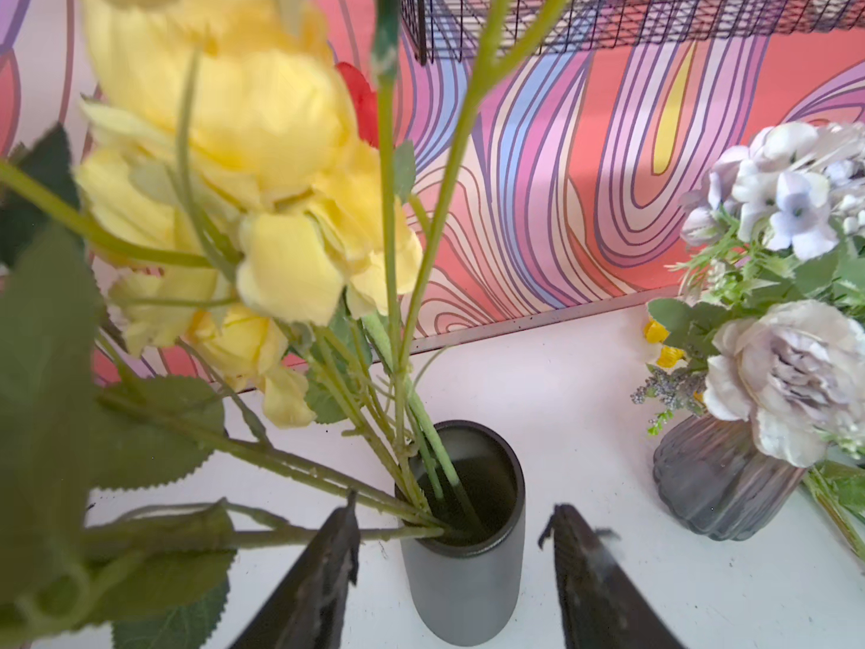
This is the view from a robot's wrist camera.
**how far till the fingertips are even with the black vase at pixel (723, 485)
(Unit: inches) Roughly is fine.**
7 in

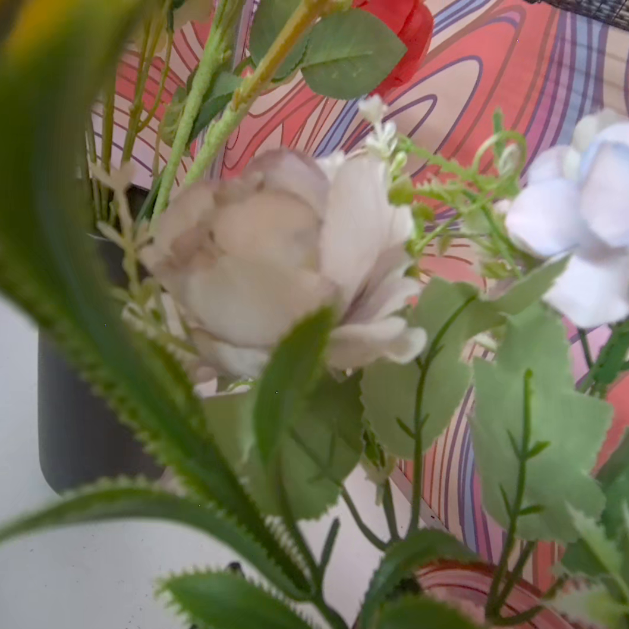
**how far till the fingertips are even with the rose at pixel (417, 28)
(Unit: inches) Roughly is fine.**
10 in

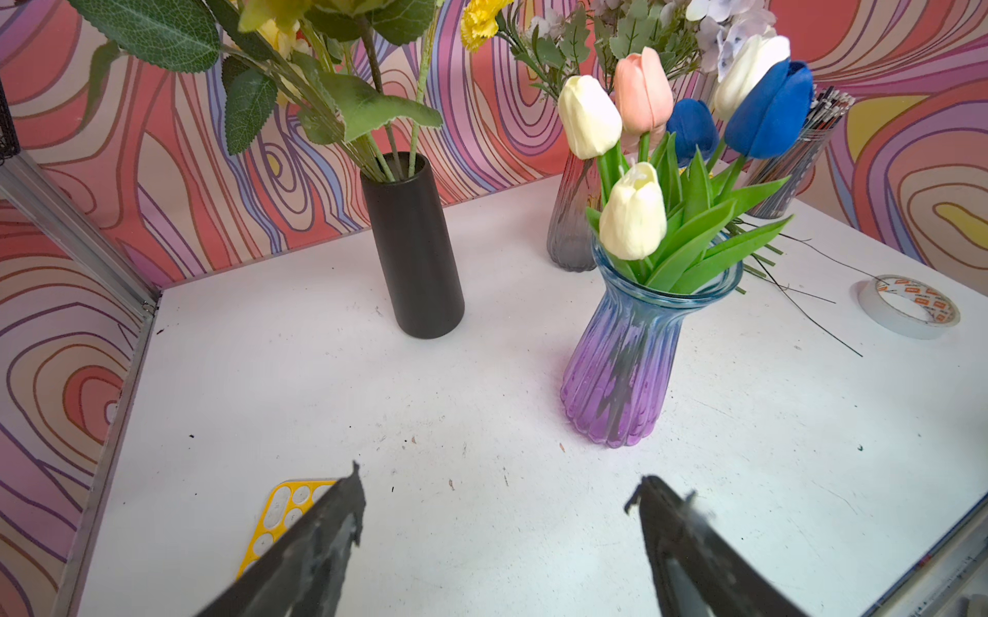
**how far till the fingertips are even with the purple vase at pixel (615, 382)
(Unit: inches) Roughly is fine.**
7 in

